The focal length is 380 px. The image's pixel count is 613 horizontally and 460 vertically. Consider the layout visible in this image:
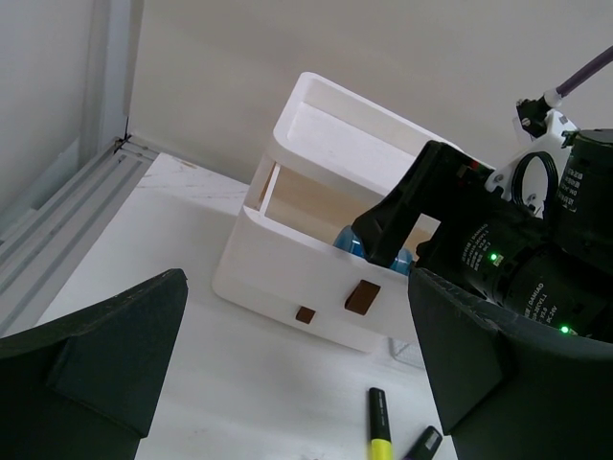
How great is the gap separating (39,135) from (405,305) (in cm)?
61.9

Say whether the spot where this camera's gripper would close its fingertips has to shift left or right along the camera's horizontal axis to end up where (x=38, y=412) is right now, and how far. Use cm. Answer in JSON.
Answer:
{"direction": "left", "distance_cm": 4.6}

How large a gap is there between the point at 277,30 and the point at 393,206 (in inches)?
18.07

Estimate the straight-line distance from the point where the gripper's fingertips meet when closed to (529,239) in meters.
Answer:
0.152

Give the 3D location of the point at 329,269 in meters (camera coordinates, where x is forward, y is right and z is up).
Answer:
(0.341, 0.018, -0.031)

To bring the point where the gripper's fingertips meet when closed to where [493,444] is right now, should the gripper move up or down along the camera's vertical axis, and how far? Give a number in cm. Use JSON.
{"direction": "down", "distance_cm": 3.1}

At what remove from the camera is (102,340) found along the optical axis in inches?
3.60

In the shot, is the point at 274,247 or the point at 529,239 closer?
the point at 529,239

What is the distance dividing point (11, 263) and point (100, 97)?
1.390 feet

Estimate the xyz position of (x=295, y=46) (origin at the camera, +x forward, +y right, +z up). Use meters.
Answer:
(0.622, -0.023, 0.315)

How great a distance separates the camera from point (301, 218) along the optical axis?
46.6 centimetres

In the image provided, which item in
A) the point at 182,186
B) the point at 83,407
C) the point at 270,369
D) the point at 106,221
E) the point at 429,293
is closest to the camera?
the point at 83,407

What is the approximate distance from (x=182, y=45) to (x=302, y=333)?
0.517 m

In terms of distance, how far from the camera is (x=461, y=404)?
3.94 inches

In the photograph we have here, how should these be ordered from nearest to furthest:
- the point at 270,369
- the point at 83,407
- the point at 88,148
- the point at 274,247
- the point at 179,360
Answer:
the point at 83,407
the point at 274,247
the point at 179,360
the point at 270,369
the point at 88,148

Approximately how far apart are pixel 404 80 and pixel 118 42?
528 mm

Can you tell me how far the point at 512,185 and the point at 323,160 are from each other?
0.203m

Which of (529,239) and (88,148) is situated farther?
(88,148)

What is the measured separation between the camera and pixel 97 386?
0.089 metres

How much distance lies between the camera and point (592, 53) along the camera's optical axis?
23.67 inches

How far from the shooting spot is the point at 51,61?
0.552m

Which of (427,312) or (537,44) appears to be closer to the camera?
(427,312)

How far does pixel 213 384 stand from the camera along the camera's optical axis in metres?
0.439

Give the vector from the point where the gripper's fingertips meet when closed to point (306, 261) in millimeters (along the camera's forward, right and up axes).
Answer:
(189, 3, -7)

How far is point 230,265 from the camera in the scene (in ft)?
1.174

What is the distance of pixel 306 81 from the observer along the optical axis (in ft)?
1.662

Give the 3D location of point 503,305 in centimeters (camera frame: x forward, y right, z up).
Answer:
(21.9, 11.4, -4.1)
